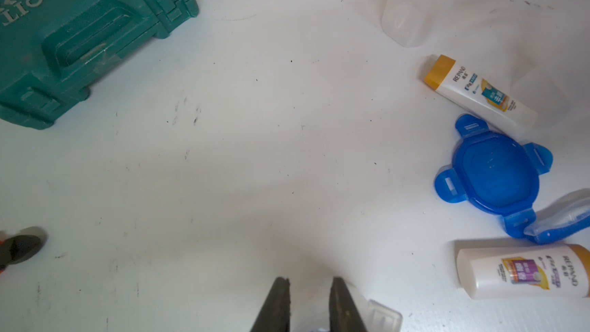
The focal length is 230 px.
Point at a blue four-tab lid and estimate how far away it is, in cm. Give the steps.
Position in the image: (492, 176)
Opposite edges: (479, 208), (510, 137)
Apparent span = sqrt((510 - 479)**2 + (208 - 137)**2) = 77 px
Physical span ~ 8.5 cm
Depth = focal length * physical span / apparent span = 230 * 8.5 / 77 = 25.4 cm
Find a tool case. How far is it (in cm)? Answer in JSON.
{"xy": [75, 10], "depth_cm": 24.6}
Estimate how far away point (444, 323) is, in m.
0.212
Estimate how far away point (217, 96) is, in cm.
27.7
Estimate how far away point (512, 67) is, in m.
0.284
